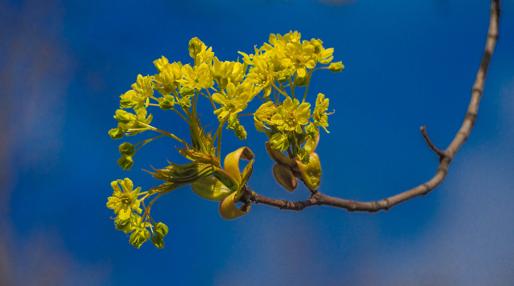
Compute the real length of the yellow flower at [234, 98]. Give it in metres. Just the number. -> 0.010
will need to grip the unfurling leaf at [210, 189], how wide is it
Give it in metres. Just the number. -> 0.006
